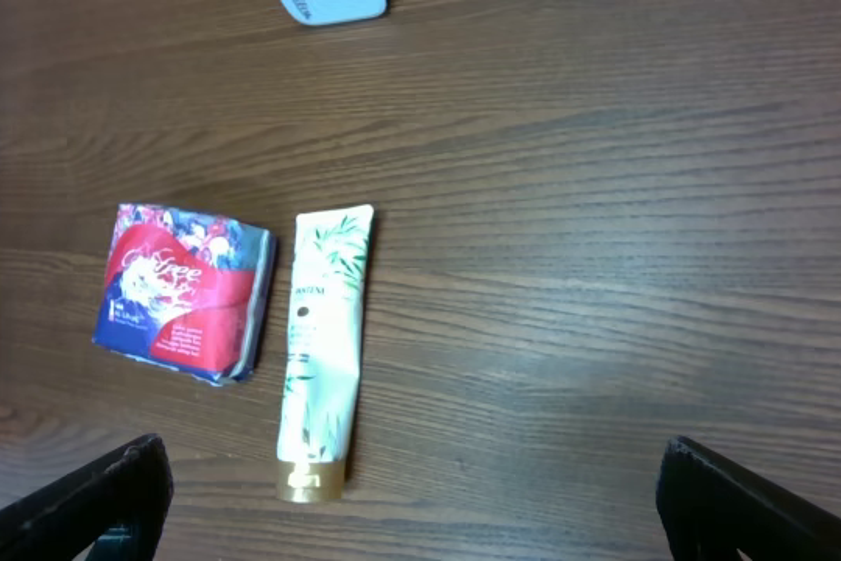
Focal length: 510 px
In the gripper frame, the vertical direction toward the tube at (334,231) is down.
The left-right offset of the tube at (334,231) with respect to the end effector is 60mm left.
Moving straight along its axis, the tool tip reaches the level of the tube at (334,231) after 290mm.
